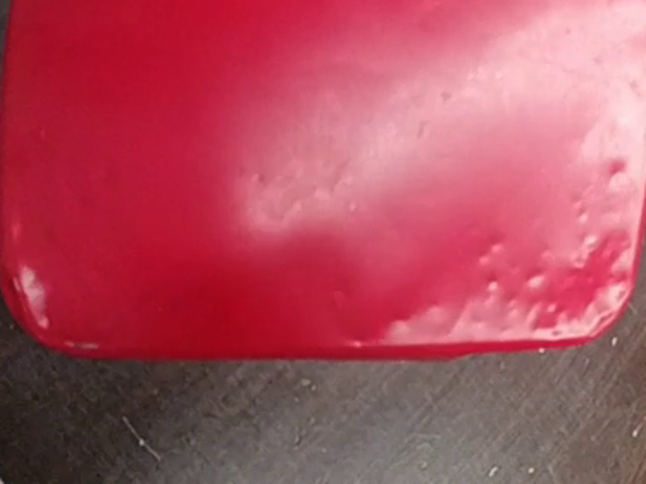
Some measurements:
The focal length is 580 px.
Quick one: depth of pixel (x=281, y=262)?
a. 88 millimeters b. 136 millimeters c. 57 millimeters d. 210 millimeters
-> b. 136 millimeters
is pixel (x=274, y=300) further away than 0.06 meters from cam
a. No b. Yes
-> b. Yes
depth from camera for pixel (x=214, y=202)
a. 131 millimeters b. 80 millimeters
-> a. 131 millimeters
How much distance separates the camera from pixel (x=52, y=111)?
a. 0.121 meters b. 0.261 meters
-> a. 0.121 meters
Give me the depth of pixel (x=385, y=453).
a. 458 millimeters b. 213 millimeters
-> b. 213 millimeters
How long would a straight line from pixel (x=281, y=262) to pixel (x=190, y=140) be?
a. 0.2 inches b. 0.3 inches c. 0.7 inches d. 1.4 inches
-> d. 1.4 inches
